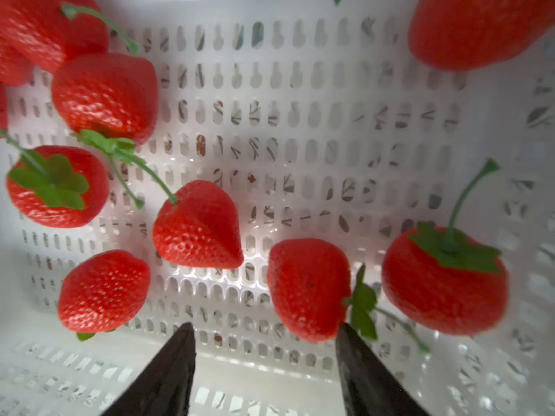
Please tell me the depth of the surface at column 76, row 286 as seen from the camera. 4 inches
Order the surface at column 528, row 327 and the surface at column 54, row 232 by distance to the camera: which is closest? the surface at column 528, row 327
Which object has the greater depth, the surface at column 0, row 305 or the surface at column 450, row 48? the surface at column 0, row 305
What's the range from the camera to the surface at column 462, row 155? 4 inches
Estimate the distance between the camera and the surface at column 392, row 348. 5 inches
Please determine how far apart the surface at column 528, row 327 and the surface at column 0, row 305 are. 12 inches
